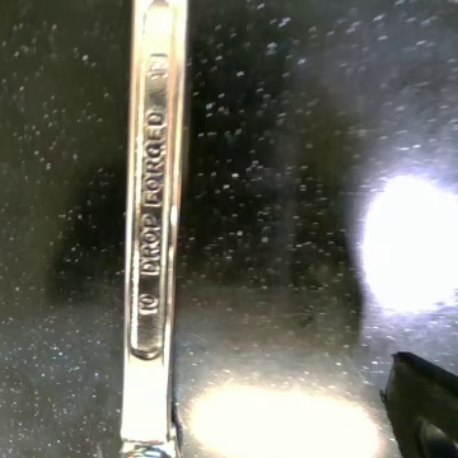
the silver wrench at pixel x=149, y=218 up/down from approach axis (gripper frame): Up: 0.030 metres
measured depth of the silver wrench at pixel x=149, y=218: 0.107 metres
side shift to align with the silver wrench at pixel x=149, y=218: Left: 0.009 metres
